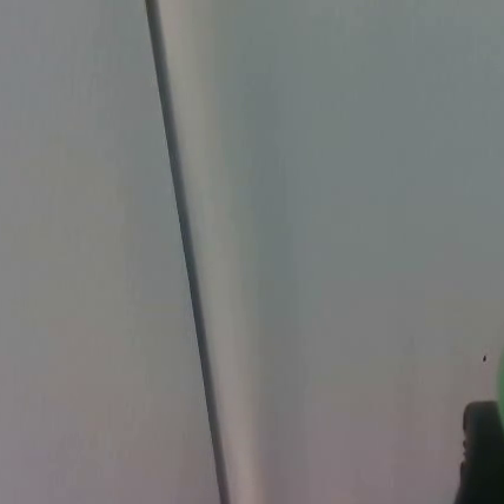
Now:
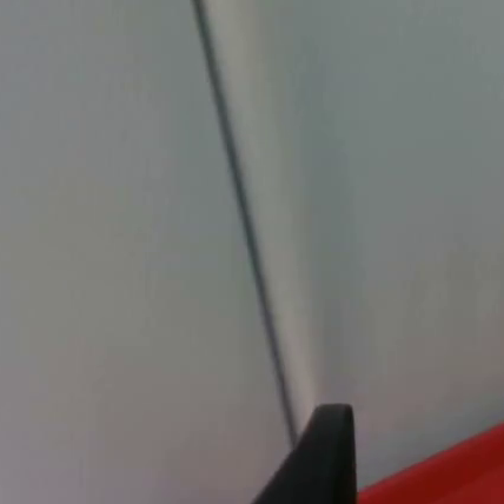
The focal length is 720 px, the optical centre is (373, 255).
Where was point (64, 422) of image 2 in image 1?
out of view
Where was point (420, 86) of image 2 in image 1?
[365, 172]
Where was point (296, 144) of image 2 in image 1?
[243, 216]
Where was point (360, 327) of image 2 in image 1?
[303, 411]
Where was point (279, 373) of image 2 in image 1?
[216, 456]
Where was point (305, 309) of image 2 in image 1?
[246, 386]
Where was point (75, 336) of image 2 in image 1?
[4, 397]
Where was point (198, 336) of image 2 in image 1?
[133, 407]
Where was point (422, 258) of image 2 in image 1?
[366, 341]
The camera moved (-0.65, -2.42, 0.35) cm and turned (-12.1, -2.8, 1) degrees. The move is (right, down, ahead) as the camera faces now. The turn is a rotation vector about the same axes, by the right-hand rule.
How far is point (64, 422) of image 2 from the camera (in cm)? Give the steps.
In image 1: out of view, so can't triangulate
Depth ≈ 20.1 cm
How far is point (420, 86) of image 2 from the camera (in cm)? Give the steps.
In image 1: (365, 172)
Lens distortion: small
With the camera's turn undone = (365, 172) rotated by (12.1, 2.8, -1) degrees = (398, 11)
Parallax in y = 11 - 86 = -75 px
Pixels from centre = 11 - 255 = -244 px
Depth = (focal length × move down - pixels from centre × move ahead) / parallax = (720 × (-2.42) - (-244) × 0.35) / (-75) = (-1742.4 - (-85.4)) / (-75) = -1657 / (-75) = 22.1 cm
